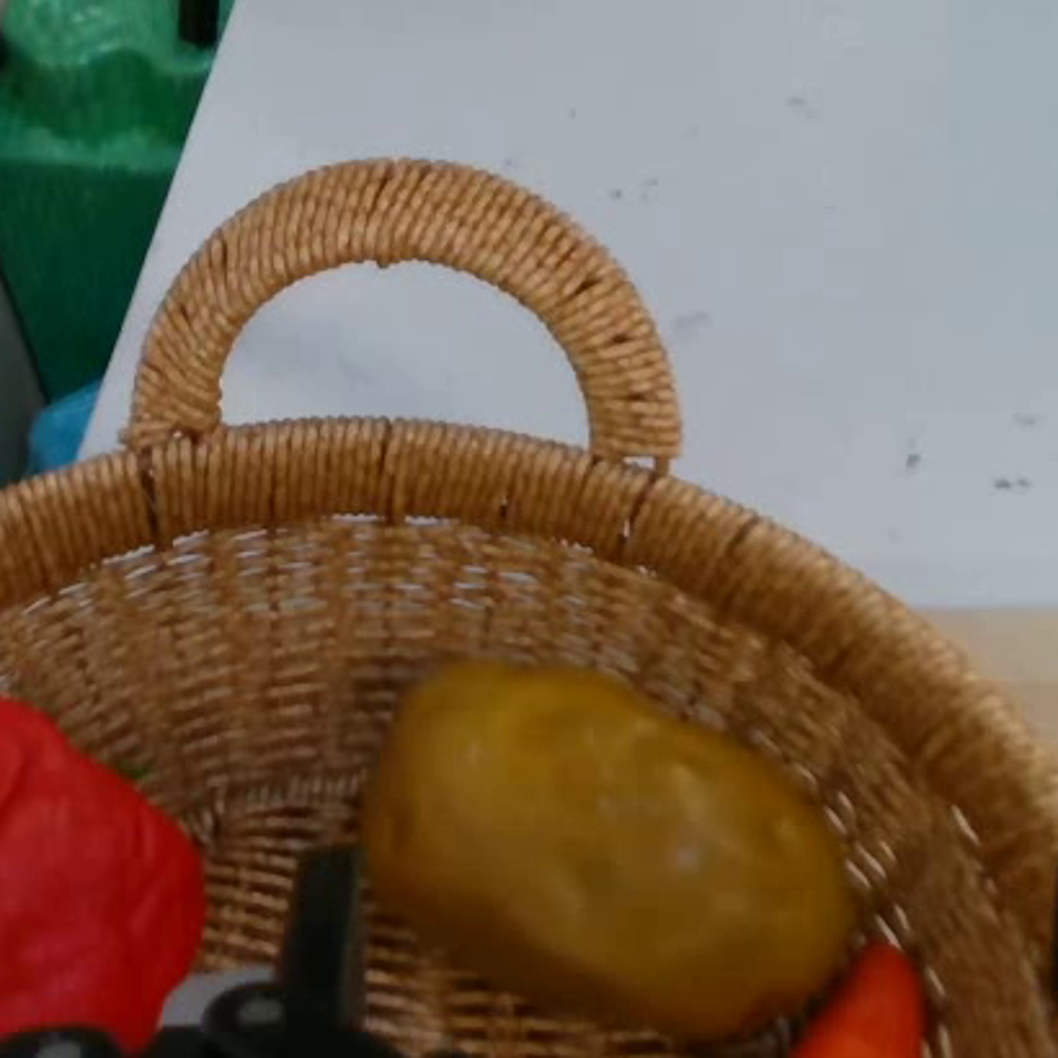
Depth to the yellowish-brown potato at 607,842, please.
27.1 cm
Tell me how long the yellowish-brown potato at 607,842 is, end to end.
8.9 cm
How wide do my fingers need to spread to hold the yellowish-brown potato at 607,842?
5.9 cm
